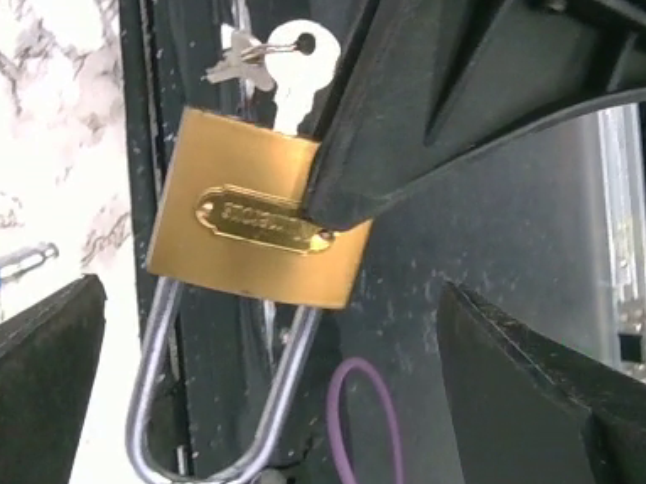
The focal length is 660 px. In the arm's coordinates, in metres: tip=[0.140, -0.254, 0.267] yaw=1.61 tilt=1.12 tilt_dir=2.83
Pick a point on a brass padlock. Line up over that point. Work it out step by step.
Brass padlock: at (230, 233)
Going straight down, the gripper lands at: (179, 301)
Error right in the image ~ 0.003 m
Error up in the image ~ 0.018 m
Image right, in the arm's axes = (cos(yaw), sin(yaw)) = (cos(1.61), sin(1.61)) = (-0.039, 0.999)
Image up, in the arm's axes = (-sin(yaw), cos(yaw)) = (-0.999, -0.039)
Move = error right * image right + error up * image up = 0.003 * (-0.039, 0.999) + 0.018 * (-0.999, -0.039) = (-0.018, 0.002) m
Target = tip + move = (0.140, -0.254) + (-0.018, 0.002) = (0.122, -0.252) m
Length of the move = sqrt((-0.018)**2 + 0.002**2) = 0.018 m
Lined up before the move (within 0.02 m)? 0.018 < 0.02, so yes
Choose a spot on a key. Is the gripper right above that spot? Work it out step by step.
Key: at (301, 73)
Going straight down, the gripper lands at: (179, 301)
Error right in the image ~ 0.018 m
Error up in the image ~ 0.061 m
Image right, in the arm's axes = (cos(yaw), sin(yaw)) = (cos(1.61), sin(1.61)) = (-0.039, 0.999)
Image up, in the arm's axes = (-sin(yaw), cos(yaw)) = (-0.999, -0.039)
Move = error right * image right + error up * image up = 0.018 * (-0.039, 0.999) + 0.061 * (-0.999, -0.039) = (-0.062, 0.016) m
Target = tip + move = (0.140, -0.254) + (-0.062, 0.016) = (0.078, -0.238) m
Length of the move = sqrt((-0.062)**2 + 0.016**2) = 0.064 m
Lined up (within 0.02 m)? 0.064 >= 0.02, so no
